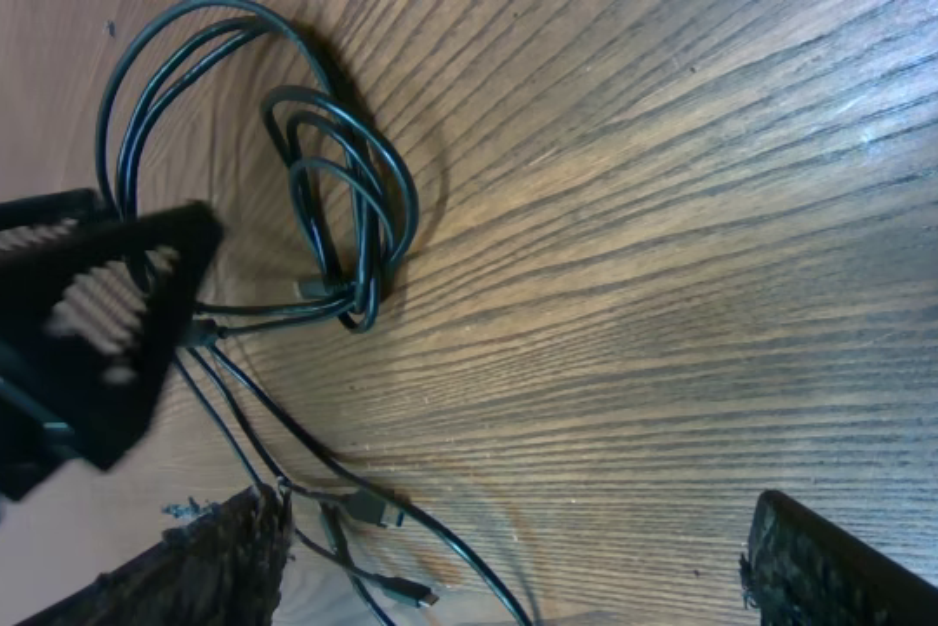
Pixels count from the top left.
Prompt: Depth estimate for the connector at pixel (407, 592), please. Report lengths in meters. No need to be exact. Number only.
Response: 0.30

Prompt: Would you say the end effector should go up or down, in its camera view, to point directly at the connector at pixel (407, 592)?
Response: down

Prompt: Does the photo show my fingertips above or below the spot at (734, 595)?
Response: Above

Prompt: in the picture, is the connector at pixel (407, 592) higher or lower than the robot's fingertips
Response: Lower

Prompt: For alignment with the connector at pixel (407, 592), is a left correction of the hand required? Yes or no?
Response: Yes

